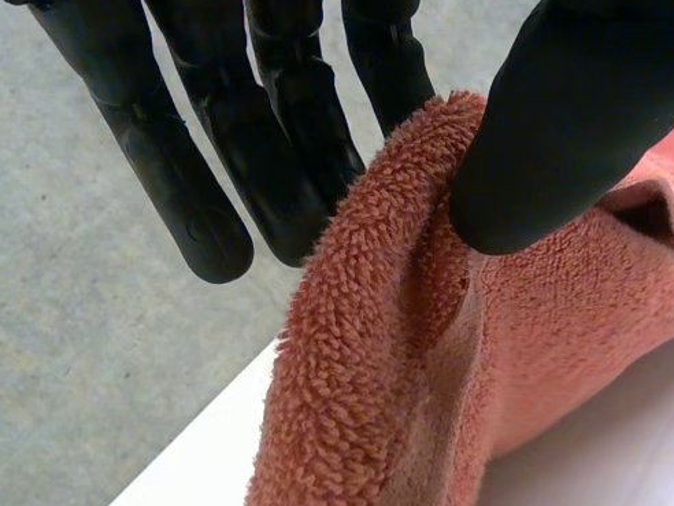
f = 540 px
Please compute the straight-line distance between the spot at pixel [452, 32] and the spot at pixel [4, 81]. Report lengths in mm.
Just about 667 millimeters.
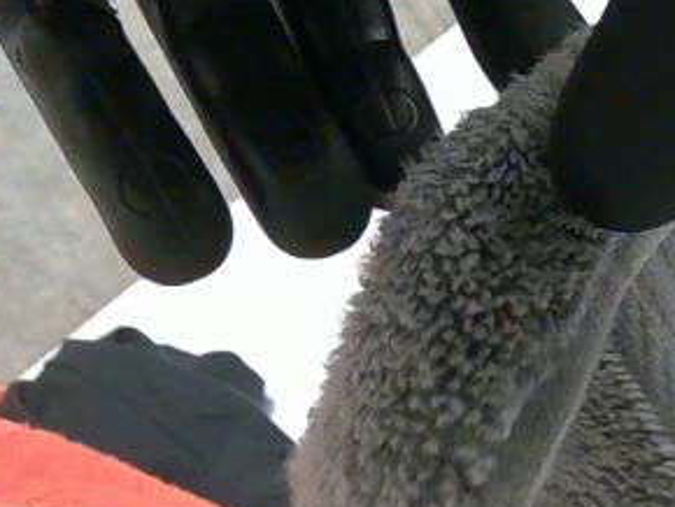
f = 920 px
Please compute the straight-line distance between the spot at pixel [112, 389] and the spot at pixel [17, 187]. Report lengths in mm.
Just about 326 millimeters.
